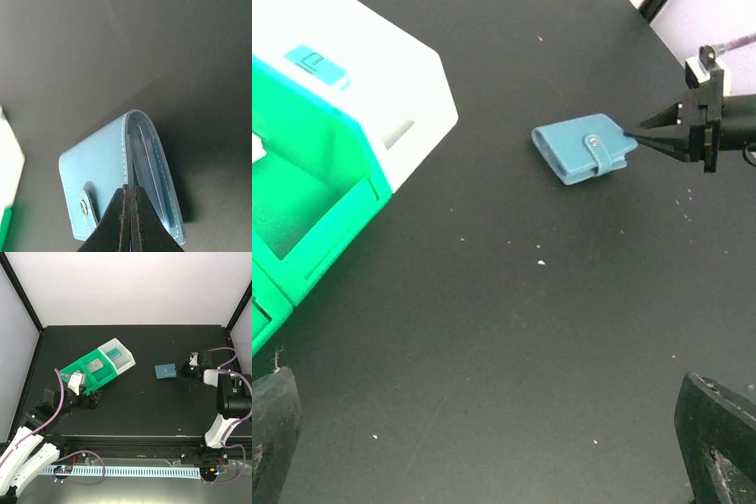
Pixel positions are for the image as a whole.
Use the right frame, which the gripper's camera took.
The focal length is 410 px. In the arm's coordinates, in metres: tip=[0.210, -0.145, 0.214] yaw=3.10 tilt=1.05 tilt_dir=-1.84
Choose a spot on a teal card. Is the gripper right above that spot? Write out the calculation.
Teal card: pixel (318, 65)
Going straight down, the gripper lands at: (366, 468)
Offset right in the picture ≈ -0.103 m
Offset up in the picture ≈ 0.333 m
Picture right, in the arm's axes = (cos(yaw), sin(yaw)) = (cos(3.10), sin(3.10)) = (-0.999, 0.042)
Picture up, in the arm's axes = (-sin(yaw), cos(yaw)) = (-0.042, -0.999)
Move = offset right × picture right + offset up × picture up = -0.103 × (-0.999, 0.042) + 0.333 × (-0.042, -0.999) = (0.089, -0.337) m
Goal = tip + move = (0.210, -0.145) + (0.089, -0.337) = (0.299, -0.482) m
Length of the move = √(0.089² + (-0.337)²) = 0.349 m
Lined up (within 0.02 m)? 0.349 ≥ 0.02, so no
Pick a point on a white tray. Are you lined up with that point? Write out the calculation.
White tray: pixel (402, 95)
Going straight down, the gripper lands at: (366, 468)
Offset right in the picture ≈ -0.022 m, ignoring height (the point only appears right of the landing spot because of the viewpoint)
Offset up in the picture ≈ 0.315 m
Picture right, in the arm's axes = (cos(yaw), sin(yaw)) = (cos(3.10), sin(3.10)) = (-0.999, 0.042)
Picture up, in the arm's axes = (-sin(yaw), cos(yaw)) = (-0.042, -0.999)
Move = offset right × picture right + offset up × picture up = -0.022 × (-0.999, 0.042) + 0.315 × (-0.042, -0.999) = (0.009, -0.316) m
Goal = tip + move = (0.210, -0.145) + (0.009, -0.316) = (0.219, -0.461) m
Length of the move = √(0.009² + (-0.316)²) = 0.316 m
Lined up (within 0.02 m)? 0.316 ≥ 0.02, so no
